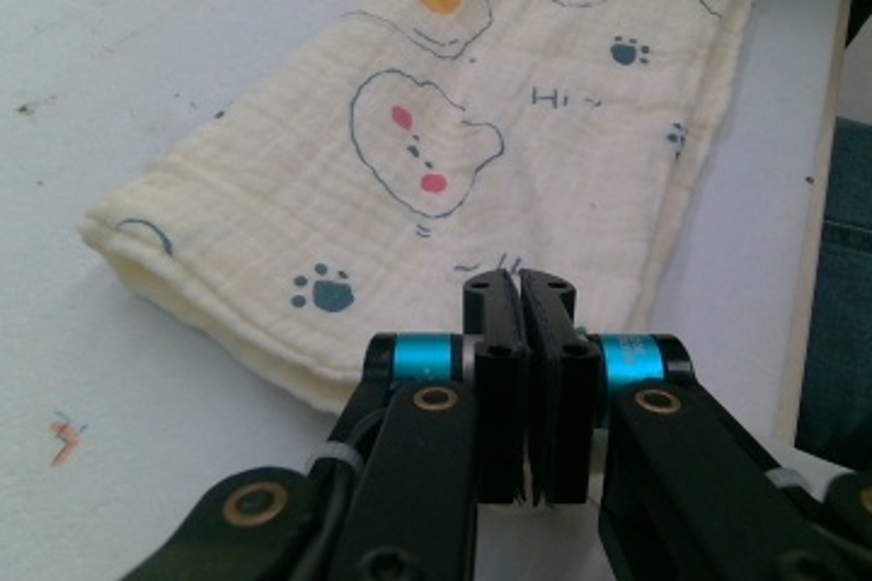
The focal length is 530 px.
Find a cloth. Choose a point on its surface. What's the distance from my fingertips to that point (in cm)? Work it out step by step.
Where the fingertips would meet: at (507, 325), depth: about 11.4 cm
Cloth: at (475, 139), depth: about 18.2 cm
Forward = object depth - fingertip depth = 18.2 - 11.4 = 6.8 cm
Right of the fingertips: about -0.5 cm
Down from the fingertips: about -6.0 cm
Total distance = sqrt(forward^2 + right^2 + down^2) = sqrt(6.8^2 + (-0.5)^2 + (-6.0)^2) = 9.1 cm
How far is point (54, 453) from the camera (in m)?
0.119
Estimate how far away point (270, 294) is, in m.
0.135
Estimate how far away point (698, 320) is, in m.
0.142
